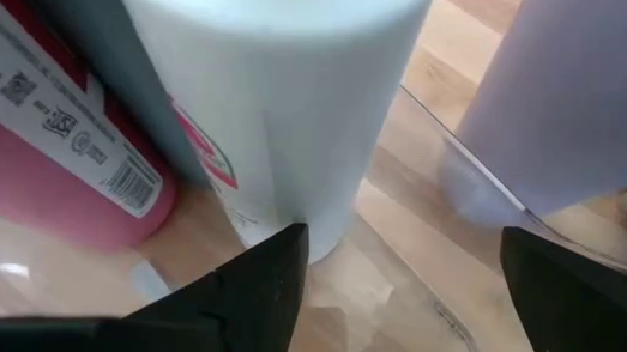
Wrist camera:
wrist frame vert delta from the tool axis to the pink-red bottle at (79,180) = 0.016 meters up
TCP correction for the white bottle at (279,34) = 0.021 meters left / 0.055 meters up
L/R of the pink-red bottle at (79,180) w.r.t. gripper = left
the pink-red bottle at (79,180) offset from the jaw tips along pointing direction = 0.005 meters
